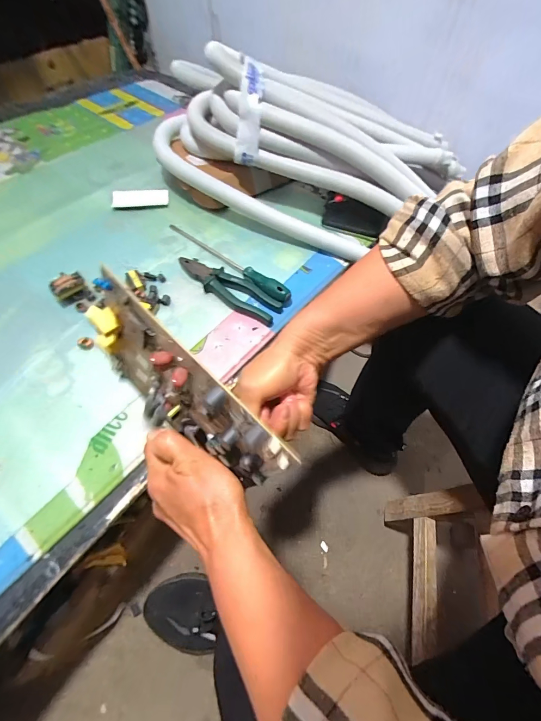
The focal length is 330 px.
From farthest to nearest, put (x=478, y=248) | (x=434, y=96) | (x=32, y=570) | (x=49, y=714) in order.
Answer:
(x=434, y=96)
(x=49, y=714)
(x=32, y=570)
(x=478, y=248)

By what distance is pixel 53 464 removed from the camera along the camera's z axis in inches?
16.21

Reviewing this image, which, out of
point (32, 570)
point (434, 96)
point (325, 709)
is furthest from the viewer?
point (434, 96)

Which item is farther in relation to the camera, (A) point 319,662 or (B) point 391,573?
(B) point 391,573

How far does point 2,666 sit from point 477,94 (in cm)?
129.3

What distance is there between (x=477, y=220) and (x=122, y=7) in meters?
1.306

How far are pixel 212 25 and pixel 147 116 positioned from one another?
0.386m

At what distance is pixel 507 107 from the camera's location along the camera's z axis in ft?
2.260

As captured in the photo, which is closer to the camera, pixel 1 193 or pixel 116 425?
pixel 116 425

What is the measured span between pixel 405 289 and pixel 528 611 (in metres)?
0.237

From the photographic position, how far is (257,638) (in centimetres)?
19.1

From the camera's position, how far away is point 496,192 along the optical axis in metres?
0.259

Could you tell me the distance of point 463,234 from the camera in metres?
0.275

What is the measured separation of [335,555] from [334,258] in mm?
565

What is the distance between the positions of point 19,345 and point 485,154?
3.306 feet

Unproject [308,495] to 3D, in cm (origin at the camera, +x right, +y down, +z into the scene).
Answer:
(7.9, 28.1, 68.6)

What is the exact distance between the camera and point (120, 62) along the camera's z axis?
985mm

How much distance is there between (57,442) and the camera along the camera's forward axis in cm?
42.5

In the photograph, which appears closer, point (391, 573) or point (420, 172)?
point (391, 573)

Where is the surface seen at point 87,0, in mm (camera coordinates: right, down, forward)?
(-485, -956, 876)

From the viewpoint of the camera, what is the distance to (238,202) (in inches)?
23.41

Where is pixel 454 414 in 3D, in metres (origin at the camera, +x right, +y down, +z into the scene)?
(0.208, 0.061, 0.375)

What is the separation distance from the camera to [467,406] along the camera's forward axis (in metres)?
0.356
